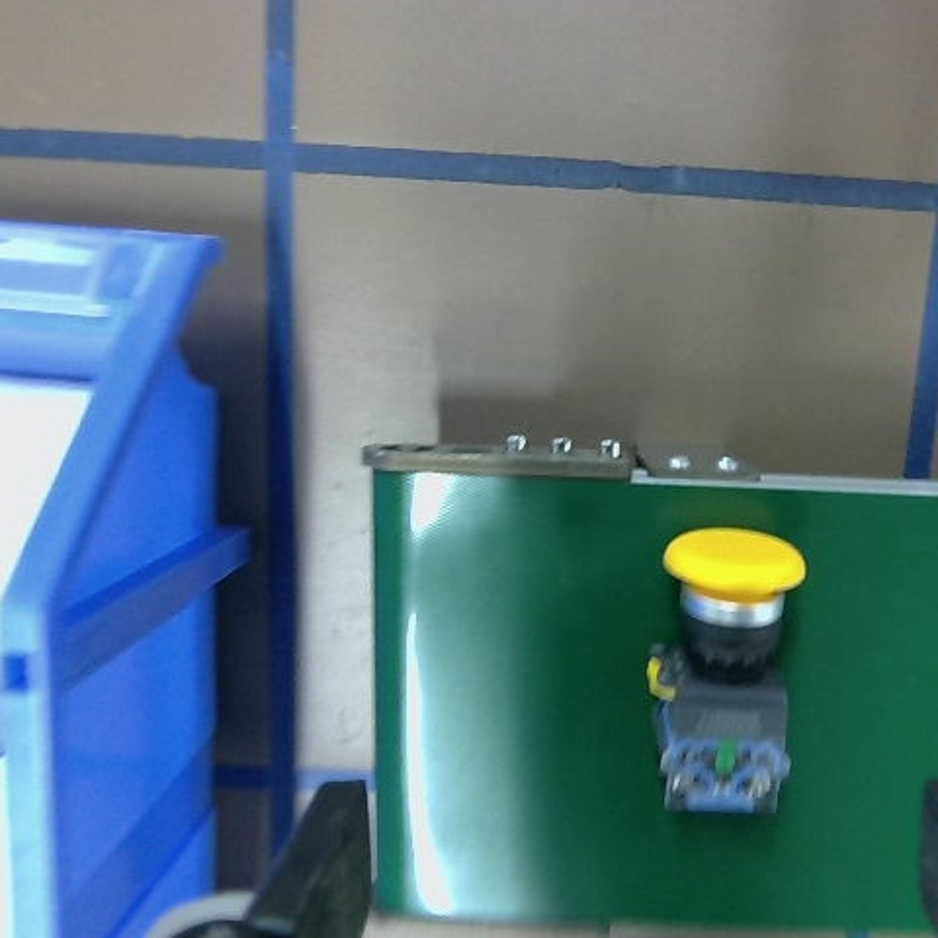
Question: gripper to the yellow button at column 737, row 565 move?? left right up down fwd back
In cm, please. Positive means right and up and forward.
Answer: +3.2, +1.8, +10.8

